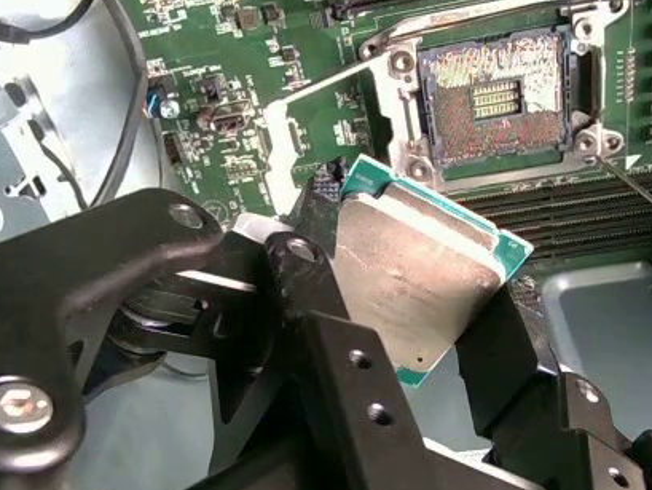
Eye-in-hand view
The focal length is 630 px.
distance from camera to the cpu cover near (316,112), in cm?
Close to 27.0 cm.
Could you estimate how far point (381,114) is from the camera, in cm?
Approximately 26.0 cm.
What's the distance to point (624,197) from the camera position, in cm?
Looks like 27.6 cm.
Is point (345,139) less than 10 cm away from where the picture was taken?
No.
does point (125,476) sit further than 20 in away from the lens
No.
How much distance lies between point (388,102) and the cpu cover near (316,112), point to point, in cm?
Best guess: 3.2 cm.
